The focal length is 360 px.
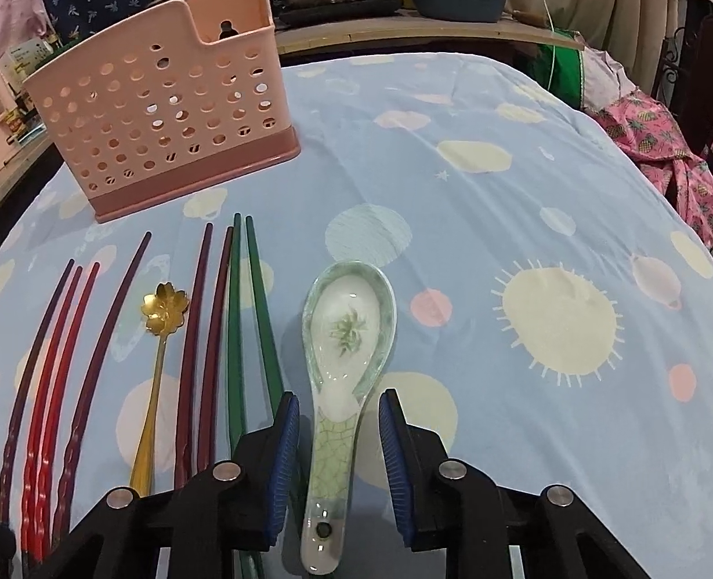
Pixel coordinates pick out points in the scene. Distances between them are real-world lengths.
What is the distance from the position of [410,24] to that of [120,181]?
0.62 metres

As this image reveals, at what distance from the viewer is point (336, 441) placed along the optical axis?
122 mm

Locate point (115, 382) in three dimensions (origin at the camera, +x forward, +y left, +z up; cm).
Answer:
(14.9, 12.3, -4.6)

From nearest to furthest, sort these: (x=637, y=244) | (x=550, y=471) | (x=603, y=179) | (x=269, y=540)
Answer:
(x=269, y=540)
(x=550, y=471)
(x=637, y=244)
(x=603, y=179)

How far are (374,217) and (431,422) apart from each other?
0.12m

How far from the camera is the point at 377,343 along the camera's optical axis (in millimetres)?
149

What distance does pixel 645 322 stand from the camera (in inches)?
5.56

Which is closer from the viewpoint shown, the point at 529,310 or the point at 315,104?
the point at 529,310

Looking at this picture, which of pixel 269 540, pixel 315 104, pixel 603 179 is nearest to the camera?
pixel 269 540

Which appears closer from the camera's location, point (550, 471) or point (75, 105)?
point (550, 471)

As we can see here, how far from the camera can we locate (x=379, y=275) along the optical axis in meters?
0.17

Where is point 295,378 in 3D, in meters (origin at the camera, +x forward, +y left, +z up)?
(0.144, 0.025, -0.037)

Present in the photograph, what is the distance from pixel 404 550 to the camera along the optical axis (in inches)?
3.85

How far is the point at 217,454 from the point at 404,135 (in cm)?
25.1

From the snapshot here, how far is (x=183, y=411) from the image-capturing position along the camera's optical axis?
135 mm

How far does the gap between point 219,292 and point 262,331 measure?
3.8cm

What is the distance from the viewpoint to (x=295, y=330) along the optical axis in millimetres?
159

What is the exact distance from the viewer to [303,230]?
0.659ft

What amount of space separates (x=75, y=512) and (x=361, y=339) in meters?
0.16

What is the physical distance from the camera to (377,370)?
0.461 feet

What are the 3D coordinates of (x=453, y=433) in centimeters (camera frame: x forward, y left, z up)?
(12.3, -3.7, -5.3)

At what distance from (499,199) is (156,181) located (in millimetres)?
241

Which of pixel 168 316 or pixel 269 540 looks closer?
pixel 269 540
